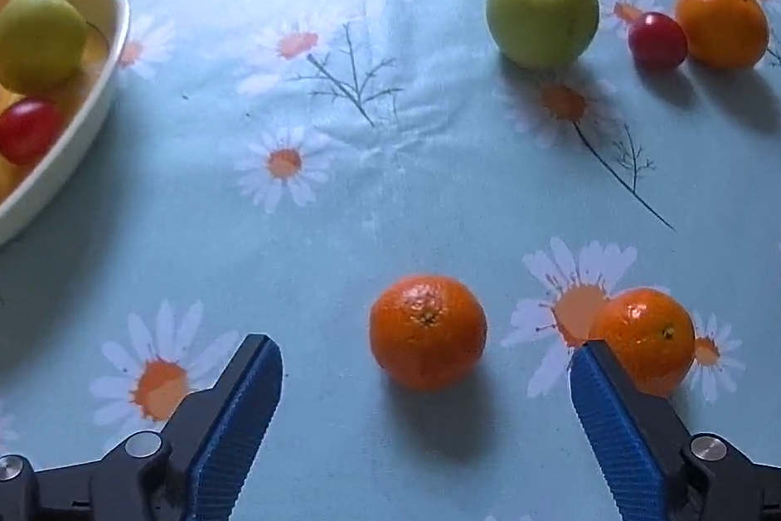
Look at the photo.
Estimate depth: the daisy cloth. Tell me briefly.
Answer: Maybe 19.1 cm.
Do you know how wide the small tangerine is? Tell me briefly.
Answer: 3.5 cm, roughly.
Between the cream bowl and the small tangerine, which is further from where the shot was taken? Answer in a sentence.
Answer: The cream bowl, it's more distant.
